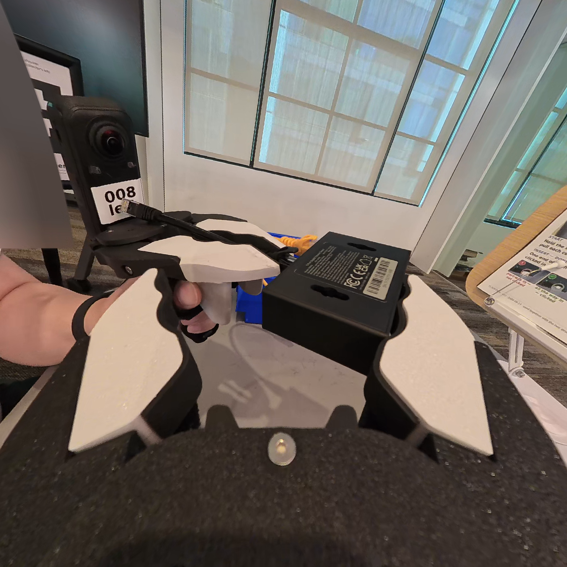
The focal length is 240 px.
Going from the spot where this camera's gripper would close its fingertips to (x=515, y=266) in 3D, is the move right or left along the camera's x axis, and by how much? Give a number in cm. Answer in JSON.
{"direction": "right", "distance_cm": 35.4}

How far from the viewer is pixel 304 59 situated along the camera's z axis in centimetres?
229.5

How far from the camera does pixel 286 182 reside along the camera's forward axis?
2.75 metres

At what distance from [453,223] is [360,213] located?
3.656 ft

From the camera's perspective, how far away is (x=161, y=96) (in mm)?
2174

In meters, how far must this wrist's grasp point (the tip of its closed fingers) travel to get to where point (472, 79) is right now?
3.88

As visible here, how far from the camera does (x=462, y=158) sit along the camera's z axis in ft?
9.46

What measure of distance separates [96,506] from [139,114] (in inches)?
65.84

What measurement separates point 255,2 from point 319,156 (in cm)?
135.1

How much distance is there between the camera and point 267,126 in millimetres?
2516

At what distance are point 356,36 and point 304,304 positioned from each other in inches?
129.25

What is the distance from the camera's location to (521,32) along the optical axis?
7.800ft

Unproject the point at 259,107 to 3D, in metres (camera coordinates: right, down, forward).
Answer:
(-0.245, -1.796, 2.425)

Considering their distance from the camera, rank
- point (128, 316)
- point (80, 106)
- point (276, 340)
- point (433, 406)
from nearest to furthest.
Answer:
point (433, 406) < point (128, 316) < point (80, 106) < point (276, 340)

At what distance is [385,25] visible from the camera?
2.26 metres

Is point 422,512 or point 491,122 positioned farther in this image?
point 491,122

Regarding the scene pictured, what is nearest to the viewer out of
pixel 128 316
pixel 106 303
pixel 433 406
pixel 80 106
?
pixel 433 406

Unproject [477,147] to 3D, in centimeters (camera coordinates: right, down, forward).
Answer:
(221.9, -155.8, 271.9)

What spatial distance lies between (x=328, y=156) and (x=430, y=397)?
311.5 centimetres

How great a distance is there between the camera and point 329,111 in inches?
99.71

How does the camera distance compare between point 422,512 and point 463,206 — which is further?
point 463,206

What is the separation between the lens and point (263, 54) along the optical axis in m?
2.23

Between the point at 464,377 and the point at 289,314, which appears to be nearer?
the point at 464,377

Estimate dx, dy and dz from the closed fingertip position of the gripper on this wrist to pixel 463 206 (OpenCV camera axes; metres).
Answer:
(2.128, -0.896, 2.669)

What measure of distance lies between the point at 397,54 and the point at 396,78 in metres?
0.19

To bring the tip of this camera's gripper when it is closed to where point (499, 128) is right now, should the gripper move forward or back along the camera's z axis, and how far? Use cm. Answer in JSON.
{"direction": "forward", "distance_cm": 236.6}

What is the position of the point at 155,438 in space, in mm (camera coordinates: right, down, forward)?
(-33, 39, 60)
